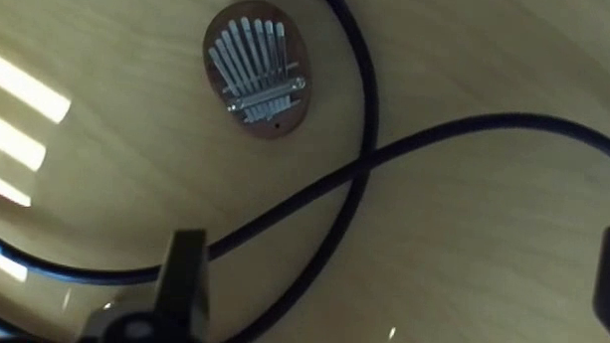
Measure the width of the small brown kalimba seen at x=258, y=68 from the image. Tell me briefly. About 51 mm across.
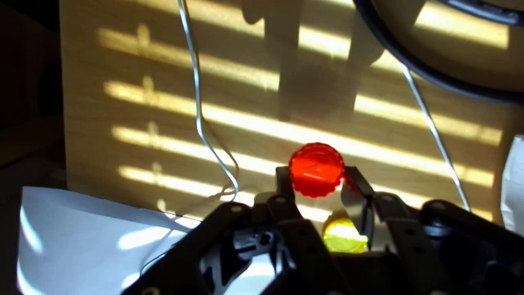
Measure the width of the red bottle cap seen at x=316, y=170 from the image. Tell me briefly. About 29 mm across.
